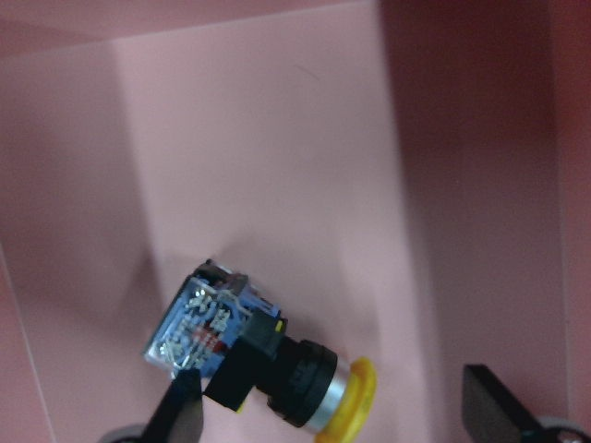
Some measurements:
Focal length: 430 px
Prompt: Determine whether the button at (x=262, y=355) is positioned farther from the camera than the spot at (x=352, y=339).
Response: no

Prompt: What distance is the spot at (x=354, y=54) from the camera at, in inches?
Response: The camera is 6.2in from the spot at (x=354, y=54).

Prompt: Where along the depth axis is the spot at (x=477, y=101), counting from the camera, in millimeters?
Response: That's 159mm.

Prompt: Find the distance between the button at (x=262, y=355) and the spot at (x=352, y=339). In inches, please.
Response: Just about 1.8in.

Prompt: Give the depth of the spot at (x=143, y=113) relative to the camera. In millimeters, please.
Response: It's about 158mm away.

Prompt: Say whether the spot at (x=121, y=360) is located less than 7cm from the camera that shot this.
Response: no

